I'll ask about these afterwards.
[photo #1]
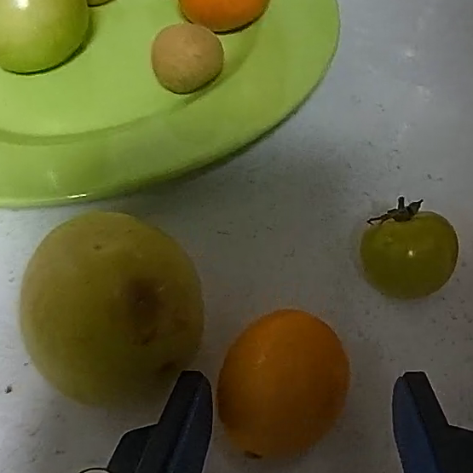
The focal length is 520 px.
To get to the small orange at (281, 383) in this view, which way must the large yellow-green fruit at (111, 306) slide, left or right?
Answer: Right
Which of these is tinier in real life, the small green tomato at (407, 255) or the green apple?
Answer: The small green tomato
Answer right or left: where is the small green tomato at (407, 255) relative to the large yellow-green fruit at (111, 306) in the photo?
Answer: Right
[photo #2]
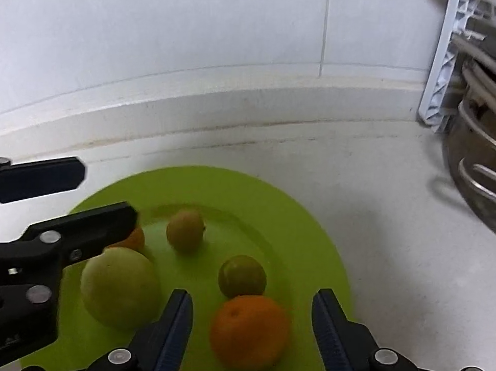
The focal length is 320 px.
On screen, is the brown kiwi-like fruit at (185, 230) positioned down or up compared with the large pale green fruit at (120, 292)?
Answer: Up
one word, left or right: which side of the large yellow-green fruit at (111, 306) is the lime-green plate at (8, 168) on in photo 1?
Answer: Left
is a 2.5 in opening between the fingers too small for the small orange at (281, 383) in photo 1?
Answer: No
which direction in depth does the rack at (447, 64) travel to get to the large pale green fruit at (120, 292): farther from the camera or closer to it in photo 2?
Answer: Closer
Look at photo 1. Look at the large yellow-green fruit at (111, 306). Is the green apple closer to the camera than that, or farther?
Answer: Farther
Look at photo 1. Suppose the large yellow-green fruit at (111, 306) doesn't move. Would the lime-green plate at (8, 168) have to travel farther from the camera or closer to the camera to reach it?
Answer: Closer
